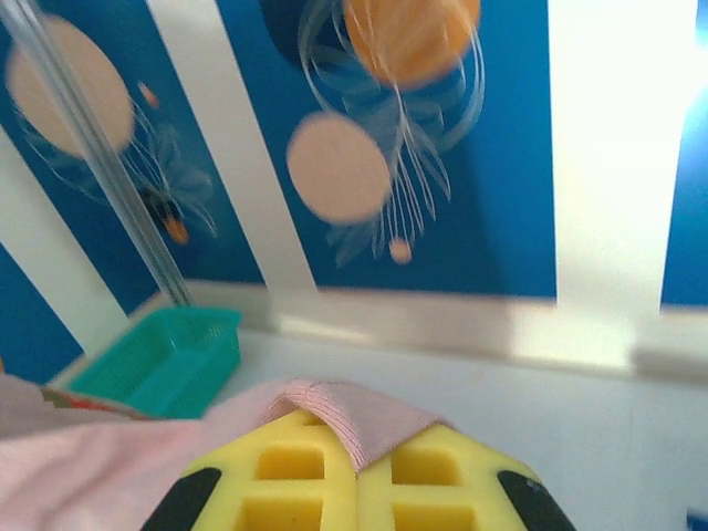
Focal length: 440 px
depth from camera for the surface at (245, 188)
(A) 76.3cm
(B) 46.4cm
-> A
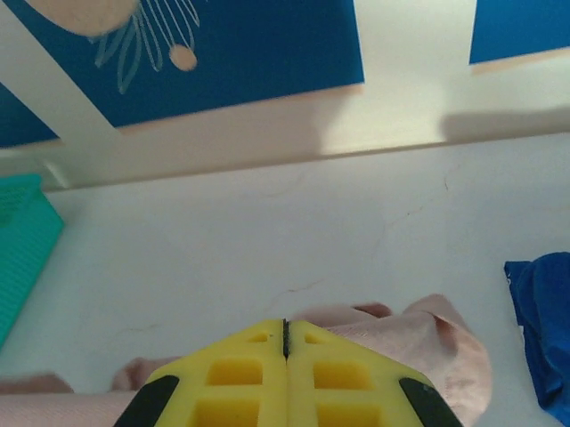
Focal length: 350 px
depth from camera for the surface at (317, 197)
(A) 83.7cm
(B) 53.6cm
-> B
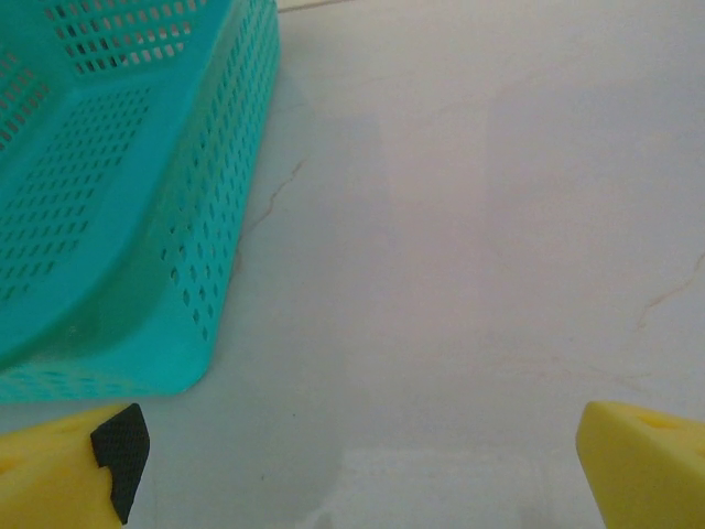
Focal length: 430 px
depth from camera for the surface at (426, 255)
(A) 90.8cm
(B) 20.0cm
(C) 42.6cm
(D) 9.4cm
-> B
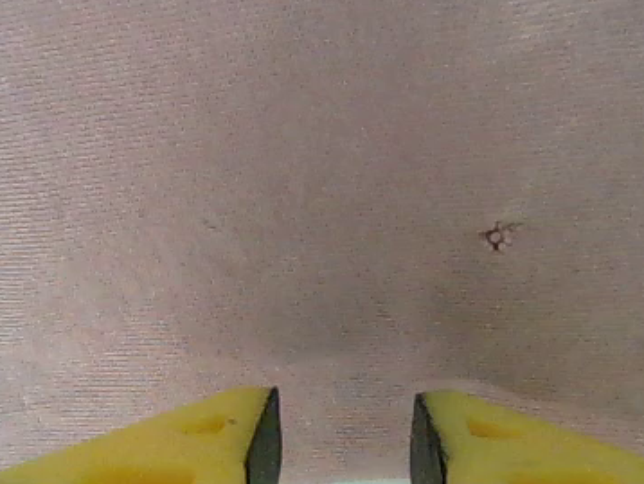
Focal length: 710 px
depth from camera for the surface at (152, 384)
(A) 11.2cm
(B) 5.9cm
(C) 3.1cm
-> A
